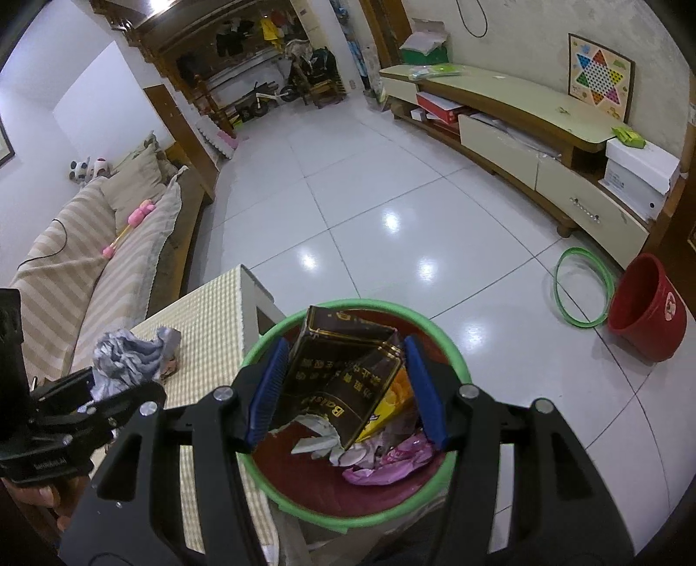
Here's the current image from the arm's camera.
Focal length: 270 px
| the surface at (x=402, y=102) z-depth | 1500 mm |
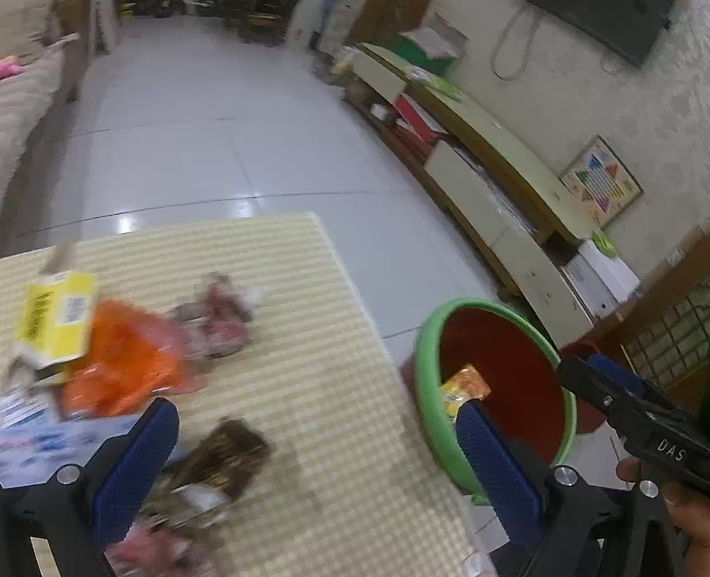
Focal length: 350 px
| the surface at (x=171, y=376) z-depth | 230 mm |
